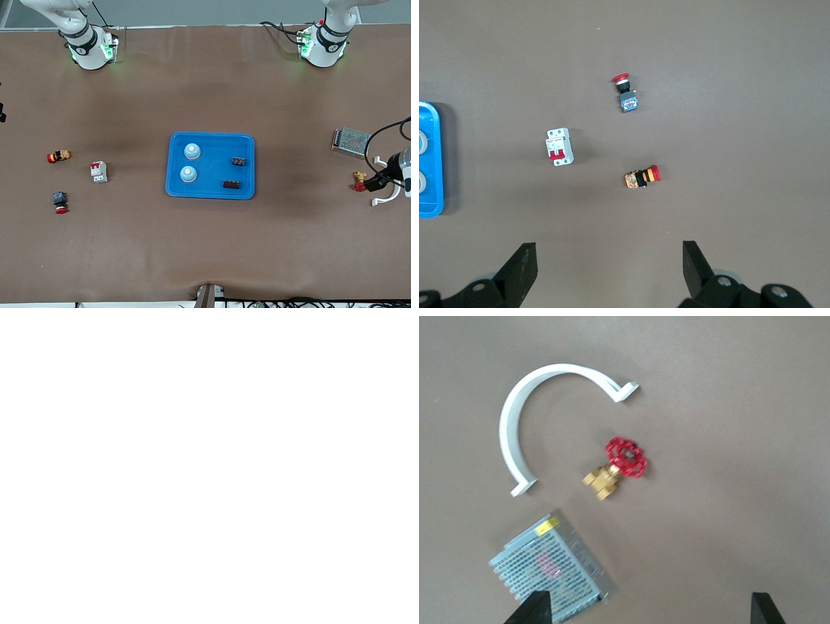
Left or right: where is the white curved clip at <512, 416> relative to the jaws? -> Relative to the gripper, the white curved clip at <512, 416> is on the left.
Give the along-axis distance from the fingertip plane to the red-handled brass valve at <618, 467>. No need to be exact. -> Depth-wise, along the approach, the red-handled brass valve at <618, 467> lies in front of the fingers by 204 mm.
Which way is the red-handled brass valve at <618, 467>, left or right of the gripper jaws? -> The lateral correction needed for the red-handled brass valve at <618, 467> is to the left.
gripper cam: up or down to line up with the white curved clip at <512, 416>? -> To aim directly at the white curved clip at <512, 416>, the end effector must shift, in its own camera frame, up.
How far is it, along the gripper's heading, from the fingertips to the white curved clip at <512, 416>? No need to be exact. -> Along the gripper's pointing direction, the white curved clip at <512, 416> lies ahead of the fingertips by 245 mm.
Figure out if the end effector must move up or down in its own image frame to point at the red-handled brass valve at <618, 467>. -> In the camera picture, the vertical way to aim at the red-handled brass valve at <618, 467> is up.
